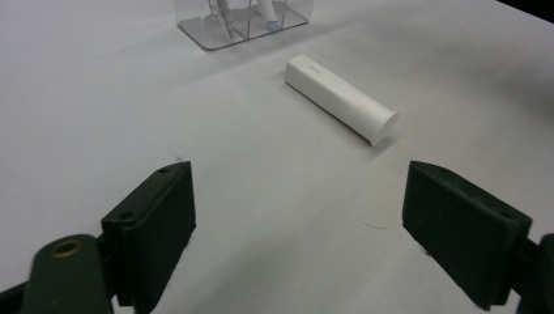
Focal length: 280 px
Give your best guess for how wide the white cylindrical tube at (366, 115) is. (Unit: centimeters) About 2.4 cm
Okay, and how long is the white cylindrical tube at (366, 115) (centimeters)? About 8.9 cm
